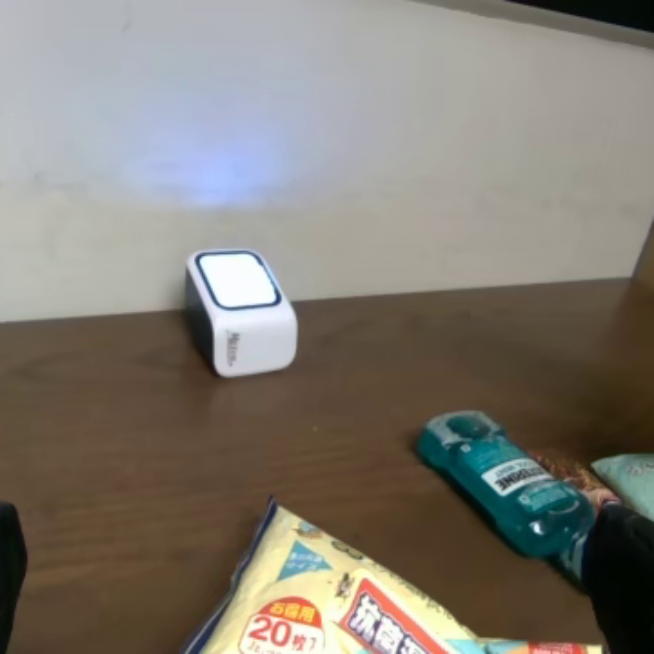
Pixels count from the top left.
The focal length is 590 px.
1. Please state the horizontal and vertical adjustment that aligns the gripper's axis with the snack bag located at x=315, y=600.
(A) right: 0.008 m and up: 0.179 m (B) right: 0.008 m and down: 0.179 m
B
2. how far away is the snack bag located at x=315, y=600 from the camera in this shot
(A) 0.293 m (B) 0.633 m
A
